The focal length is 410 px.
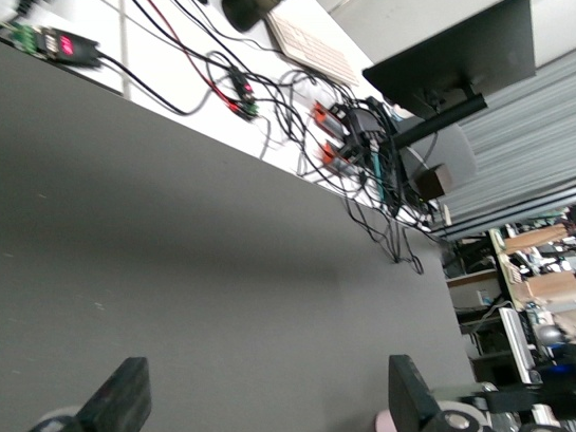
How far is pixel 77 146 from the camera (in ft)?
1.383

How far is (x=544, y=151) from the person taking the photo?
7.292 ft

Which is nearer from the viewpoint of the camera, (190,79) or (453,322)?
(190,79)

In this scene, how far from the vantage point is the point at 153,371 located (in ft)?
1.312

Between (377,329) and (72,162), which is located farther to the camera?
(377,329)

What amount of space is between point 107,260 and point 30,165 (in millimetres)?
110

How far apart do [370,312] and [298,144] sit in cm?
37.1

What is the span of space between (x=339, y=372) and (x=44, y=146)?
0.524 metres

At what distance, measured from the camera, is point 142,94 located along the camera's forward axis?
1.738ft

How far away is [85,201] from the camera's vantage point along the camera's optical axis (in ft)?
1.336

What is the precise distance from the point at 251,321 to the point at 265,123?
0.382 m

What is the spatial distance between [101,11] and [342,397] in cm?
64.7

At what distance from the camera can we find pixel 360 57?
148.8cm

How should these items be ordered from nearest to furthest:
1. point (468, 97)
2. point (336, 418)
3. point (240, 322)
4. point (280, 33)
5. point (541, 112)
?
point (240, 322)
point (336, 418)
point (280, 33)
point (468, 97)
point (541, 112)

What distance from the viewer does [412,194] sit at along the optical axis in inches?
49.39

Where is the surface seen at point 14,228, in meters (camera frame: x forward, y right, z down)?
(0.345, -0.229, 0.011)

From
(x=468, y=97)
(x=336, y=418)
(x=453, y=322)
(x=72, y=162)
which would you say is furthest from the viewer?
(x=453, y=322)

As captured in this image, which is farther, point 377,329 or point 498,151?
point 498,151

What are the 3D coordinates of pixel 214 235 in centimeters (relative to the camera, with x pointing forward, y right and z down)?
(53.8, -9.6, 2.5)

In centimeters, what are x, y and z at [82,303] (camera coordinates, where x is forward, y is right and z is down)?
(36.9, -18.5, 7.9)

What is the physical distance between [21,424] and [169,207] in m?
0.259

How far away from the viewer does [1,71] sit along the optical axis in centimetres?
38.6

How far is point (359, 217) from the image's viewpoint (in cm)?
94.6
